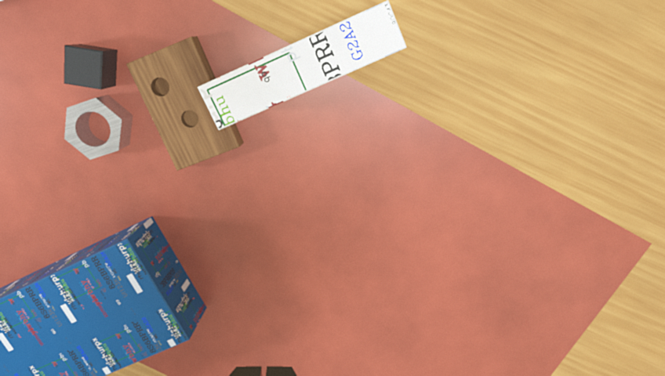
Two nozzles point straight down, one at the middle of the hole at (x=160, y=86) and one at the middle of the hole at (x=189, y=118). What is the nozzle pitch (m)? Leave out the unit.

0.03

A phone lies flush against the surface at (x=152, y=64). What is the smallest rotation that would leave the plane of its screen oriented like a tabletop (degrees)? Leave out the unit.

0

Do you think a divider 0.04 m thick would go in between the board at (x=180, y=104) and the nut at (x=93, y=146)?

nope

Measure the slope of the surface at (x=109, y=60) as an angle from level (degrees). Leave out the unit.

90

